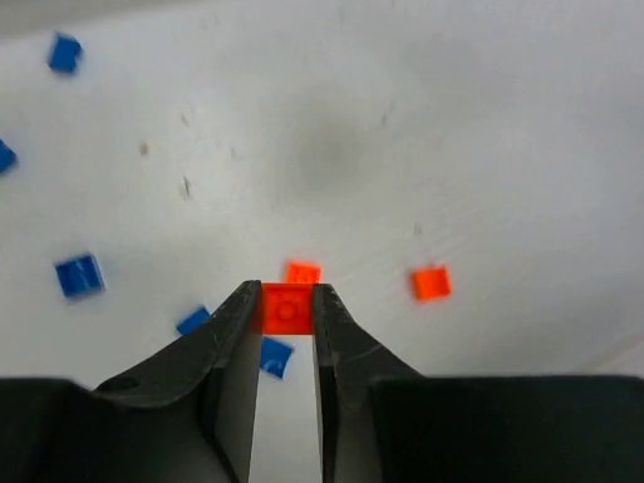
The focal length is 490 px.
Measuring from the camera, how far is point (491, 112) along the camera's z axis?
0.917 feet

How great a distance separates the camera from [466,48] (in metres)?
0.28

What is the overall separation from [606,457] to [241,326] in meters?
0.08

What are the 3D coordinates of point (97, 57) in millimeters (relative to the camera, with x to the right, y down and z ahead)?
(-110, -90, 237)

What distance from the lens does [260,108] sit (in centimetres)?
25.1

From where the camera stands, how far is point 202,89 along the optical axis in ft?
0.81

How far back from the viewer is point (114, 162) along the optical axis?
0.23m

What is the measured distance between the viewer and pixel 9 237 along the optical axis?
217mm

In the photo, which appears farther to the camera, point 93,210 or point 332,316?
point 93,210

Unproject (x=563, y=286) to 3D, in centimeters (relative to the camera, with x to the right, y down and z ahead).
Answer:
(13.4, 2.5, 27.5)

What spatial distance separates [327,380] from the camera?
0.256ft

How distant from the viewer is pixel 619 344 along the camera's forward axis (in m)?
0.28

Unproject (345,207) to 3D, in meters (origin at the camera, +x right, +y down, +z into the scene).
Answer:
(0.012, -0.017, 0.253)

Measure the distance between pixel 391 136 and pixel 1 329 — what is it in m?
0.21

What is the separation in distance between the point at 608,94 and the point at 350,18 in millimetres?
165

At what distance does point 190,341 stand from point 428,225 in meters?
0.19

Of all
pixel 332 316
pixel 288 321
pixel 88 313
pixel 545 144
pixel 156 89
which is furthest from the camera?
pixel 545 144

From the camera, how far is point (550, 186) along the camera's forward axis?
0.923 feet

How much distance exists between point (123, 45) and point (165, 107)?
0.04 meters

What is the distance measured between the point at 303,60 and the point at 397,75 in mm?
53

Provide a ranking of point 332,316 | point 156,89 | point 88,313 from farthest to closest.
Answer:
1. point 156,89
2. point 88,313
3. point 332,316

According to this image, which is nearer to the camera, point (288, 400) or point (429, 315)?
point (288, 400)

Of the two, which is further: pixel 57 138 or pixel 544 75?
pixel 544 75
